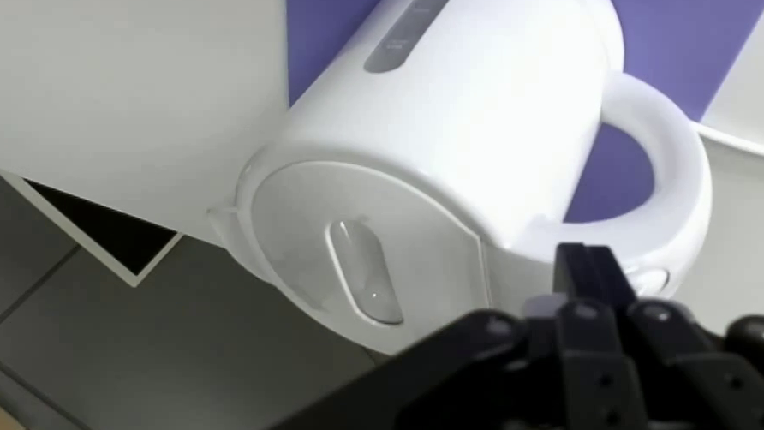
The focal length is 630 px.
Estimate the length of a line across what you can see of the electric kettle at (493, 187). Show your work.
True size ≈ 20.4 cm
Endpoints: (362, 345), (622, 33)
Size in pixels = √((622 − 362)² + (345 − 33)²) = 406 px
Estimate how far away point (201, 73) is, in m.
0.463
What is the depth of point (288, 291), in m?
0.274
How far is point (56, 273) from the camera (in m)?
1.226
